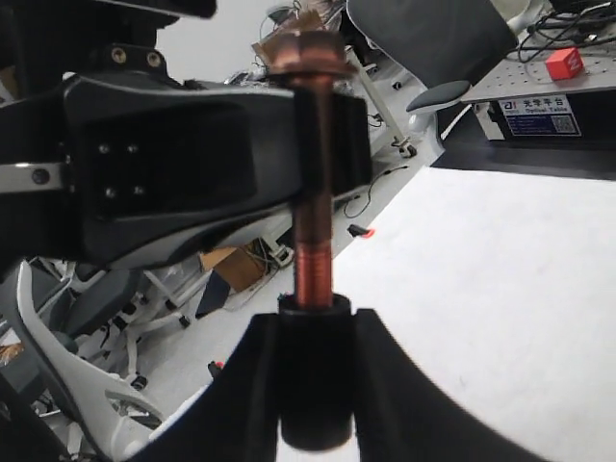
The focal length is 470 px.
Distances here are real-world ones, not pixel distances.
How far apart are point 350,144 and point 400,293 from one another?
521mm

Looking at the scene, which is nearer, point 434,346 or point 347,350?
point 347,350

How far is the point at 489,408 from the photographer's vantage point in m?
0.412

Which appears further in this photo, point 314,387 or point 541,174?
point 541,174

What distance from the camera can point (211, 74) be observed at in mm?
4103

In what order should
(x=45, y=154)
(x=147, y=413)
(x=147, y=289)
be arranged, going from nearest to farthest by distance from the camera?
(x=45, y=154) < (x=147, y=413) < (x=147, y=289)

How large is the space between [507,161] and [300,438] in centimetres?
70.9

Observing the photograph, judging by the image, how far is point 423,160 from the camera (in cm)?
264.2

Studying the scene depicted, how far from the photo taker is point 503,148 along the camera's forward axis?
77.1 centimetres

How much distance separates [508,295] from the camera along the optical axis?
0.499 m

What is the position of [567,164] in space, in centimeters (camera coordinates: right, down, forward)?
(34.3, -6.8, 64.0)

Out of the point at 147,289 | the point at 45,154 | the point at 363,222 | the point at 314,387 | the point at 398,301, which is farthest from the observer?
the point at 147,289

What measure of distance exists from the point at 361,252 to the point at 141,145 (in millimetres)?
630

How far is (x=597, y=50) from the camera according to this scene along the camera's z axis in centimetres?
69.9

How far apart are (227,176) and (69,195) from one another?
57 mm

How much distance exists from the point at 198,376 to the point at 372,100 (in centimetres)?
179.5

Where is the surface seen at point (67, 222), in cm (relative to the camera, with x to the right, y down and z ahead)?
(-7.2, 0.2, 14.1)

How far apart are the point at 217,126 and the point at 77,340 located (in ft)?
9.175

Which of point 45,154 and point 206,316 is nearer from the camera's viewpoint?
point 45,154

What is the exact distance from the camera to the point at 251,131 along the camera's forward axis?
0.343 ft

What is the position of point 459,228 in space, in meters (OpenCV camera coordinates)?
(0.199, 0.019, 0.641)

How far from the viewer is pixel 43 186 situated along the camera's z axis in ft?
0.446

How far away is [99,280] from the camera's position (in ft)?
9.923
